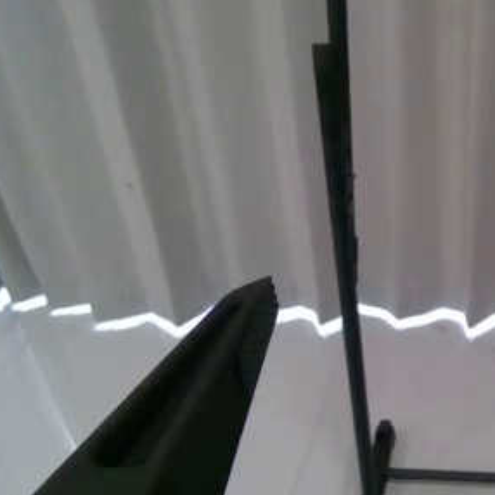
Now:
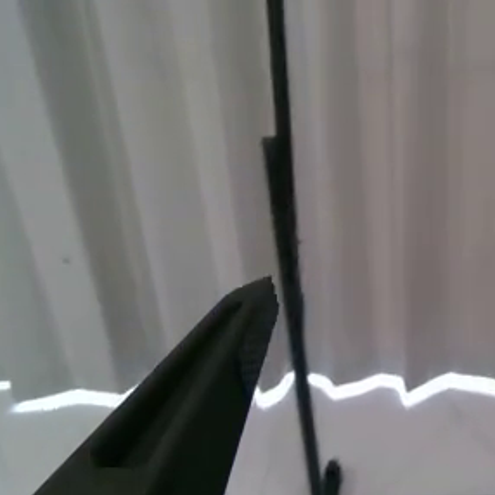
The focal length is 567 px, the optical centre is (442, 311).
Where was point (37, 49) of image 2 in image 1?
out of view
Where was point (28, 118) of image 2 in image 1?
[82, 35]
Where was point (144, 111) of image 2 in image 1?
[201, 28]
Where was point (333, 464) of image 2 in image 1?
[384, 425]
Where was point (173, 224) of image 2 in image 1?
[231, 155]
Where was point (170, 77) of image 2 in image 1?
out of view
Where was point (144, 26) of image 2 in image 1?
out of view
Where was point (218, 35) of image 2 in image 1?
out of view
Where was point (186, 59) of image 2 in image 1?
out of view
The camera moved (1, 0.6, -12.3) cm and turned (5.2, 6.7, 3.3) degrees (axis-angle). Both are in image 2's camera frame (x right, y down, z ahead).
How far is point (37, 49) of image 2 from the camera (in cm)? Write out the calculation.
Match in image 1: out of view, so can't triangulate
Depth ≈ 108.7 cm
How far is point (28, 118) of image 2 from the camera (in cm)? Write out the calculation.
Match in image 1: (82, 35)
Lens distortion: small
Without the rotation = (82, 35) rotated by (-5.2, -6.7, -3.3) degrees = (-17, 99)
Shift in x = -17 - 28 = -45 px
Pixels from centre = -17 - 442 = -459 px
Depth = (focal length * move right - pixels from centre * move ahead) / shift = (567 * 1 - (-459) * (-12.3)) / (-45) = (567 - 5645.7) / (-45) = -5078.7 / (-45) = 112.9 cm
